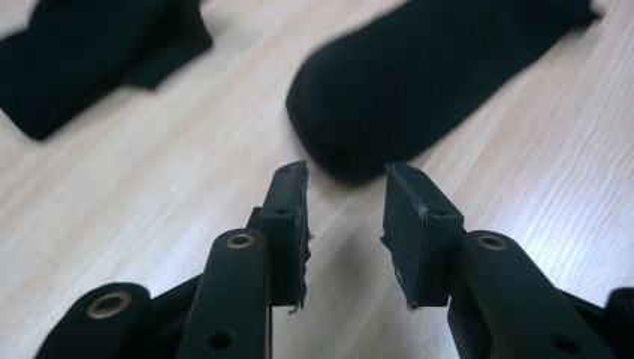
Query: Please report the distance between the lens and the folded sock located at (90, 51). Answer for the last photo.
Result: ~17.1 cm.
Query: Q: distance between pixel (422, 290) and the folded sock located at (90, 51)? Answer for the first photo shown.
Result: ~19.8 cm.
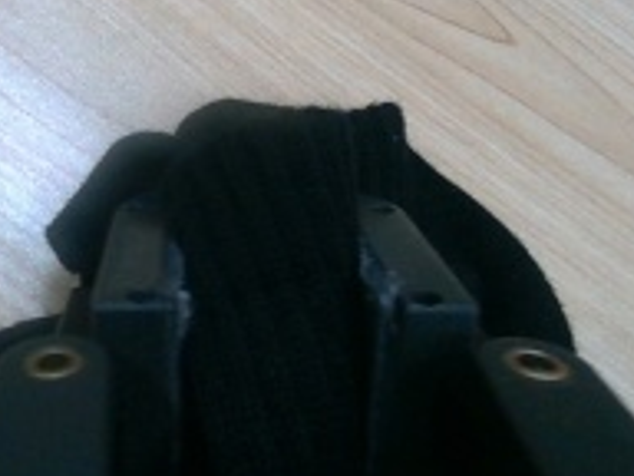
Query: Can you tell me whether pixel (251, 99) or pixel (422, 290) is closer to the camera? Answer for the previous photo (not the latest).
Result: Pixel (422, 290).
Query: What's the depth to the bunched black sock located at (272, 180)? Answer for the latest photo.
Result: ~9.2 cm.
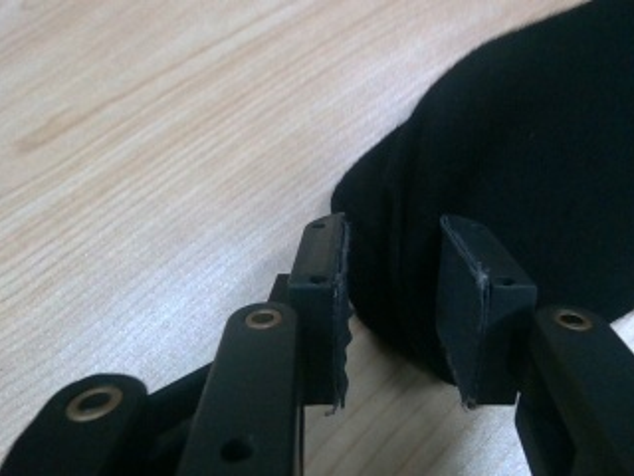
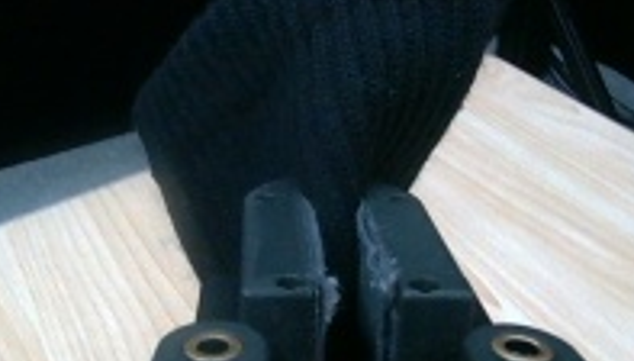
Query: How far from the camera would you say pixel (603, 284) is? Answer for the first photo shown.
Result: ~11.5 cm.
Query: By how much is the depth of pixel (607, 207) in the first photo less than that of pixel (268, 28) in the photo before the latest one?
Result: 2.8 cm.
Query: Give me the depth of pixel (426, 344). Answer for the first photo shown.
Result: ~11.1 cm.
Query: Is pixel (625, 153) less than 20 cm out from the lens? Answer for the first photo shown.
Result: Yes.
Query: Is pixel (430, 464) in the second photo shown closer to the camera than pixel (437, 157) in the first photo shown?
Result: Yes.
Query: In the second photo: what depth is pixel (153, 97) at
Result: ~12.5 cm.
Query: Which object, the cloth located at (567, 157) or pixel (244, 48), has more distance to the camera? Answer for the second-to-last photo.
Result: Pixel (244, 48).
